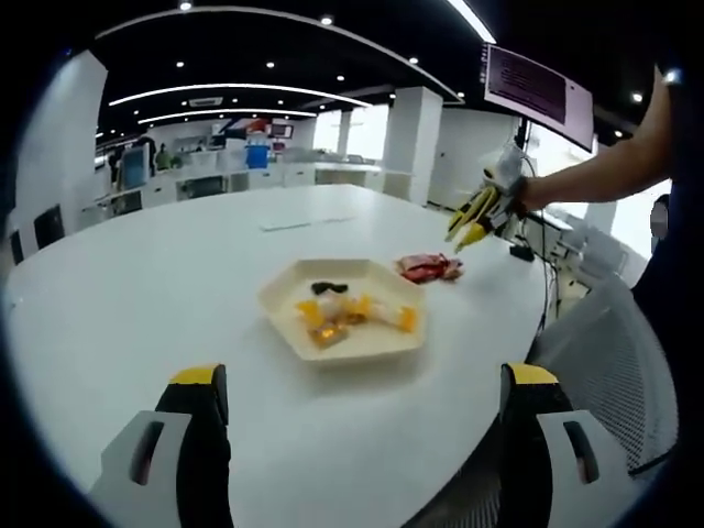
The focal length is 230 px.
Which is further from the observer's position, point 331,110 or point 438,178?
point 331,110

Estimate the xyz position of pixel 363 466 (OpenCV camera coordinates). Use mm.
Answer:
(2, 153, 130)

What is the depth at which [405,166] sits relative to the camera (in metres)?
4.098

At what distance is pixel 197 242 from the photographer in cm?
43.7

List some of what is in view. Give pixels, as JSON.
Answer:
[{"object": "grey mesh chair", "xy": [616, 352]}, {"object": "cream hexagonal tray", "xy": [288, 330]}, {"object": "round white table", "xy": [143, 286]}]

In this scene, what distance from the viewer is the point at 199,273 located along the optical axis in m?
0.332

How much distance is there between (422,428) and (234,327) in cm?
23.3

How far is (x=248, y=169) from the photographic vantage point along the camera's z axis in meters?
2.051

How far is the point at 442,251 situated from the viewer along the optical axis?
0.553 m

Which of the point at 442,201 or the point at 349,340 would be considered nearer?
the point at 349,340

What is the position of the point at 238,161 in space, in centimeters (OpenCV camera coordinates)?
(-132.6, -115.2, 206.9)

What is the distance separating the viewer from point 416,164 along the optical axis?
13.170 ft

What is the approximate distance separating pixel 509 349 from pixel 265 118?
7.393m

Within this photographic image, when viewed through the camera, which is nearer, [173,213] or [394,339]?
[394,339]

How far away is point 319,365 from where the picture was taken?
220mm

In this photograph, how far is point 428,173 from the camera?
4315 millimetres

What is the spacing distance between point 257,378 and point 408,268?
309 mm

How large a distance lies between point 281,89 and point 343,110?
72.53 inches
